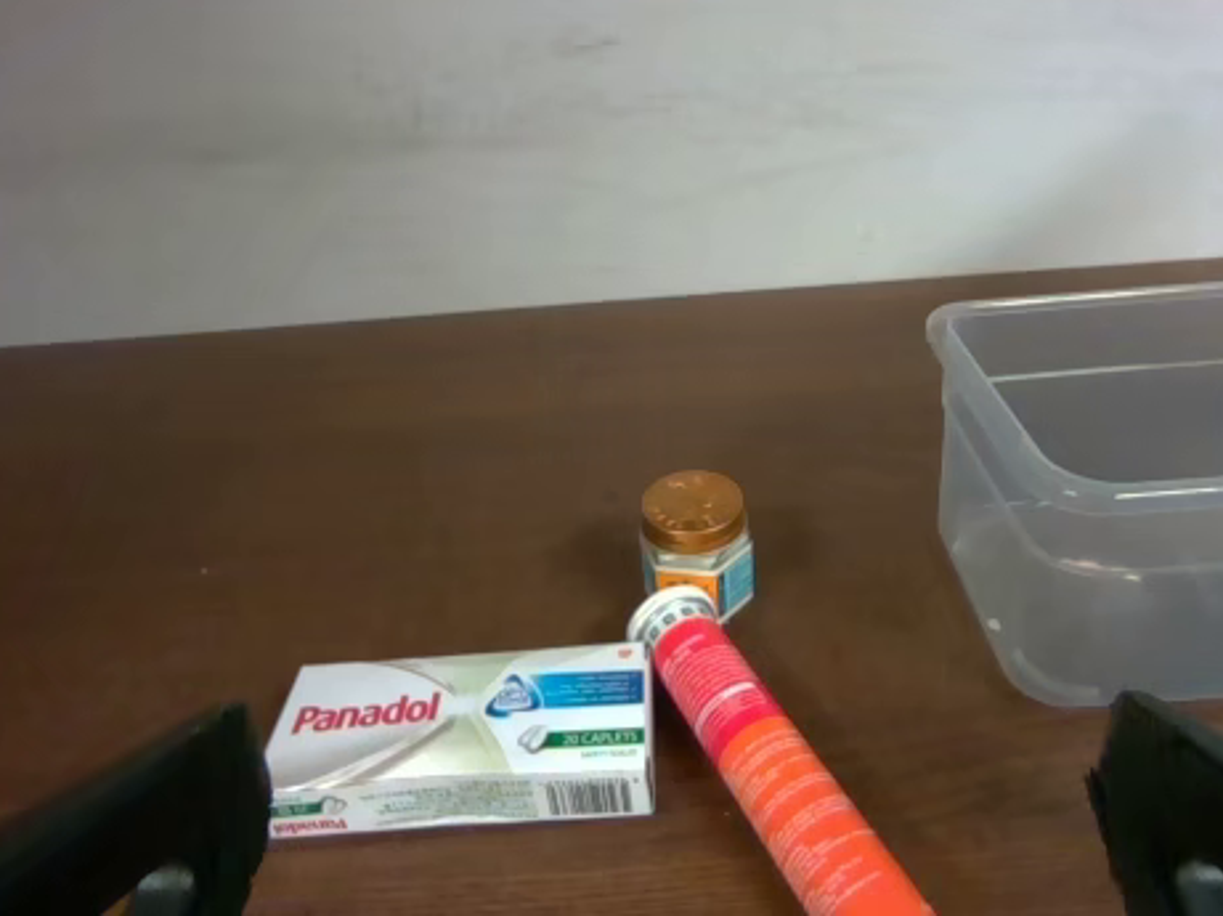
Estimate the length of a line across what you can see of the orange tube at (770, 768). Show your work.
Physical size ≈ 2.6 cm
Edges: (736, 794), (807, 743)
Size in pixels = √((807 − 736)² + (794 − 743)²) = 87 px
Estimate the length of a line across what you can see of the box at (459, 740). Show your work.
Physical size ≈ 5.2 cm
Edges: (454, 656), (465, 821)
Size in pixels = √((465 − 454)² + (821 − 656)²) = 165 px
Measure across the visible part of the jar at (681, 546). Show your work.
Physical size ≈ 4.0 cm
Edges: (643, 550), (749, 540)
Size in pixels = √((749 − 643)² + (550 − 540)²) = 106 px
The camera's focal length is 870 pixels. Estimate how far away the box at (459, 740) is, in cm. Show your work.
Depth = focal length × physical size / size in pixels = 870 × 5.2 / 165 = 27.4 cm
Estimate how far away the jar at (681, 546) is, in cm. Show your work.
Depth = focal length × physical size / size in pixels = 870 × 4.0 / 106 = 32.8 cm
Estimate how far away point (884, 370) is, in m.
0.512
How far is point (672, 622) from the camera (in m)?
0.301
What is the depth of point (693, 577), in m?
0.321
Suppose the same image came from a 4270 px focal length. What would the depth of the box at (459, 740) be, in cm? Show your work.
Depth = focal length × physical size / size in pixels = 4270 × 5.2 / 165 = 134.6 cm
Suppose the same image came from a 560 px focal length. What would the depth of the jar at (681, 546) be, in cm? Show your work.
Depth = focal length × physical size / size in pixels = 560 × 4.0 / 106 = 21.1 cm
